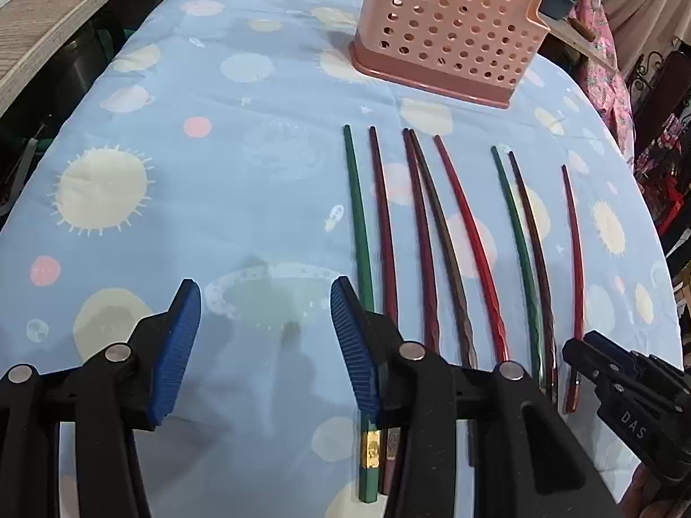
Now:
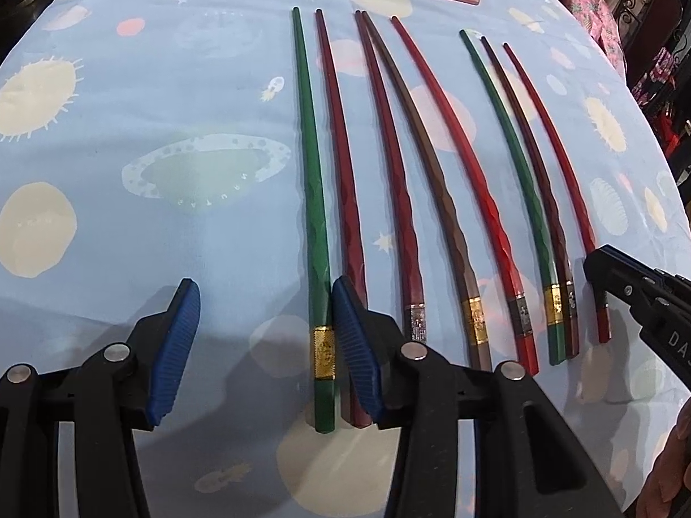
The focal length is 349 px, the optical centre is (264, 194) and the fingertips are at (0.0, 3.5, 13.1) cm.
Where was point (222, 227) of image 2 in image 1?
[290, 346]
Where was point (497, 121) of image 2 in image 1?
[515, 243]
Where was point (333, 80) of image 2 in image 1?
[385, 210]
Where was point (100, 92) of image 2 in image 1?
[173, 200]
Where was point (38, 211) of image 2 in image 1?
[121, 319]
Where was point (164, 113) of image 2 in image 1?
[237, 234]
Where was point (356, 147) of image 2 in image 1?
[401, 279]
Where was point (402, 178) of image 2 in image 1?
[434, 306]
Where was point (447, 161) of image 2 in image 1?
[470, 288]
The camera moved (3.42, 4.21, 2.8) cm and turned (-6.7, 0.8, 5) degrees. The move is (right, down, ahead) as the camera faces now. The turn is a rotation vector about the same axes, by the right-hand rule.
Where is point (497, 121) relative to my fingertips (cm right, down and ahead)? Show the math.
Match in image 1: (515, 243)
Lens distortion: too large to triangulate
Estimated depth ≈ 17.9 cm
Right of the camera ≈ 14.6 cm
Down from the camera ≈ -4.6 cm
From the fingertips = (right, down, depth) − fingertips = (14.6, -4.6, 17.9) − (0.0, 3.5, 13.1) = (14.6, -8.1, 4.8) cm
Between the fingers? no
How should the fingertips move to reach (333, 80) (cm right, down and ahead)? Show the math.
Match in image 1: (385, 210)
Lens distortion: too large to triangulate
Estimated depth ≈ 18.1 cm
Right of the camera ≈ 3.8 cm
Down from the camera ≈ -6.2 cm
From the fingertips = (right, down, depth) − fingertips = (3.8, -6.2, 18.1) − (0.0, 3.5, 13.1) = (3.8, -9.7, 5.0) cm
Between the fingers? no
